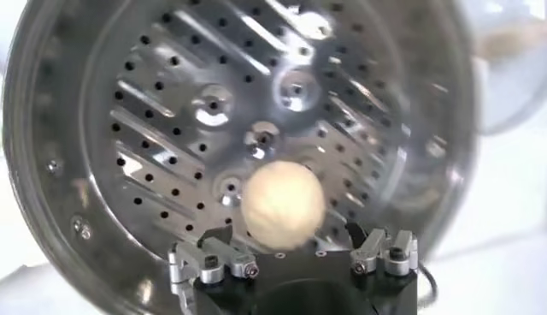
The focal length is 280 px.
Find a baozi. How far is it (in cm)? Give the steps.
Position in the image: (282, 206)
Edges: (241, 205), (326, 205)
Size in the image = 326 - 241 = 85 px
Real size ≈ 7.0 cm
Depth = focal length * real size / size in the image = 280 * 7.0 / 85 = 23.1 cm
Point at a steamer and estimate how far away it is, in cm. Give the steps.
Position in the image: (51, 129)
Edges: (7, 157), (473, 157)
Size in the image = 473 - 7 = 466 px
Real size ≈ 30.1 cm
Depth = focal length * real size / size in the image = 280 * 30.1 / 466 = 18.1 cm
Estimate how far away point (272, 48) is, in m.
0.228
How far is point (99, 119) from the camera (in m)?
0.207
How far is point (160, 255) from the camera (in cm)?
24.3
